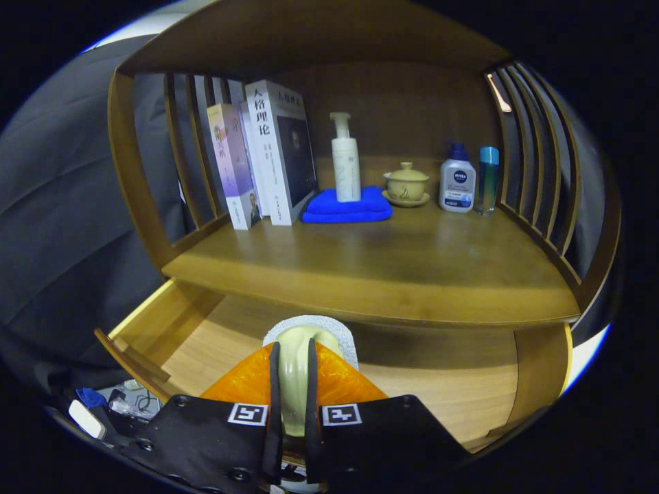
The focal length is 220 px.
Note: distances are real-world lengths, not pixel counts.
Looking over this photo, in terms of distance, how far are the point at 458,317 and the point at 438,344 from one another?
4.54 inches

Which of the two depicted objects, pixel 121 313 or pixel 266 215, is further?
pixel 121 313

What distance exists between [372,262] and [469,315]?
0.384 feet

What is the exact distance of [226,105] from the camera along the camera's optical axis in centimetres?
23.8

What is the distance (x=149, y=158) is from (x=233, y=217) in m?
0.63

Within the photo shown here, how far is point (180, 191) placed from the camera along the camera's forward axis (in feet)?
2.23

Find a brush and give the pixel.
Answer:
[294, 357]

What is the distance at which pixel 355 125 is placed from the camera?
38.7 cm

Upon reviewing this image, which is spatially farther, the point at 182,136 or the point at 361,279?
the point at 182,136

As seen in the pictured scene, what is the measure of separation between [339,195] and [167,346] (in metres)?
0.37

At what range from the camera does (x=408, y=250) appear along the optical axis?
0.809ft

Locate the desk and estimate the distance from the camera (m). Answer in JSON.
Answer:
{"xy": [376, 274], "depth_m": 0.211}

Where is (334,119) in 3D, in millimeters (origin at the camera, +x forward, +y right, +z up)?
(310, 16, 236)

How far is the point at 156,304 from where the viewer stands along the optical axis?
0.676 feet

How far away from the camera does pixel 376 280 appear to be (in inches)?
8.01

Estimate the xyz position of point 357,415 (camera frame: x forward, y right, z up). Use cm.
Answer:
(5.5, 1.3, -6.4)

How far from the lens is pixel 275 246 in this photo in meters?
0.28

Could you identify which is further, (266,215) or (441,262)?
(266,215)

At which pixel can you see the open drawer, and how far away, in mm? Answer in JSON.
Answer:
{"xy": [445, 384], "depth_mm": 177}

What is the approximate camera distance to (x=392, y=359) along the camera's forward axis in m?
0.22
